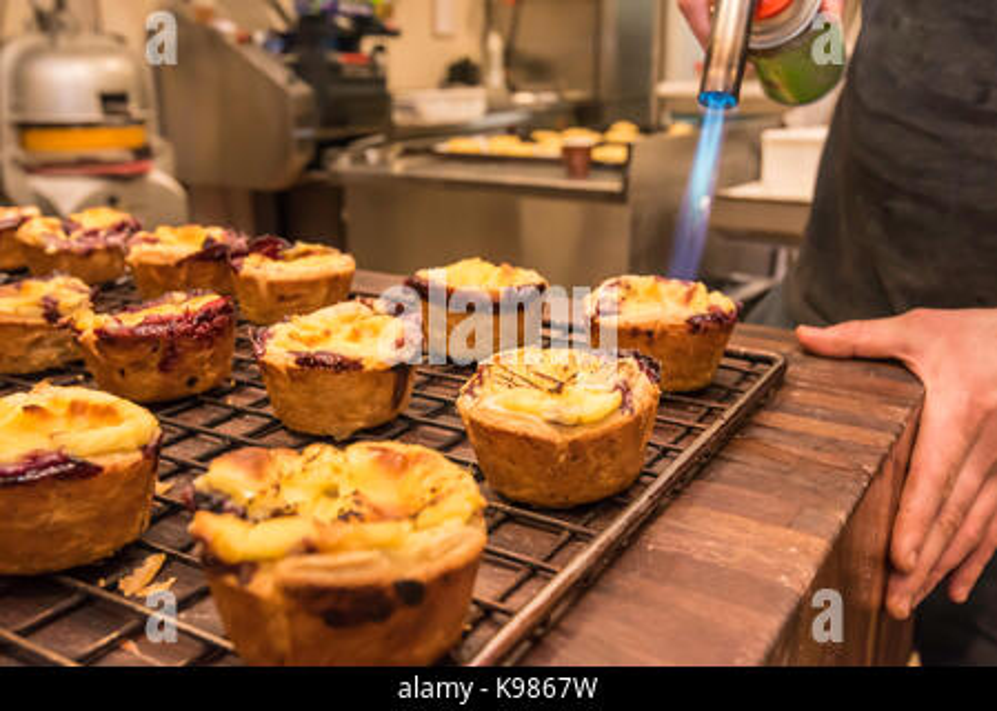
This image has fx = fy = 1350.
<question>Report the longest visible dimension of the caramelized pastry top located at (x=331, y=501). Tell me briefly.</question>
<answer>My estimate is 7.8 centimetres.</answer>
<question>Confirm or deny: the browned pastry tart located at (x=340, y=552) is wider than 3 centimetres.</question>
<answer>Yes.</answer>
